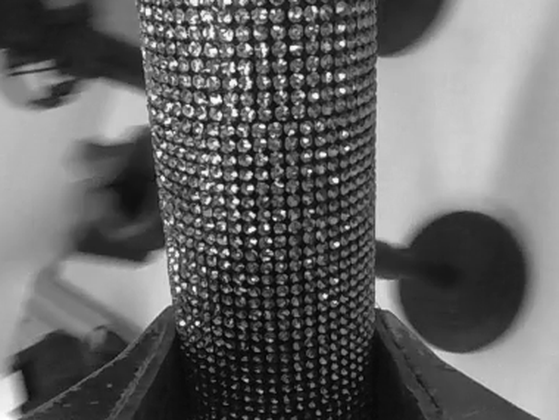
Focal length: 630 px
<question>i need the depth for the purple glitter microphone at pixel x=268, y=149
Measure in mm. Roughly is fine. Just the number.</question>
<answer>93</answer>
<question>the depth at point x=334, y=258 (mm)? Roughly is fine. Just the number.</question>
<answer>102</answer>
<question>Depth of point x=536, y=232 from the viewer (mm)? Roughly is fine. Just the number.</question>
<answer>456</answer>
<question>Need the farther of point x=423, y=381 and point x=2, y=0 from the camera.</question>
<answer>point x=2, y=0</answer>
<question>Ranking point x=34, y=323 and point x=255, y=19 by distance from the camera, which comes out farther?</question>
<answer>point x=34, y=323</answer>
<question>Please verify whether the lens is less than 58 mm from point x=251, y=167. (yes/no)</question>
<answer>no</answer>
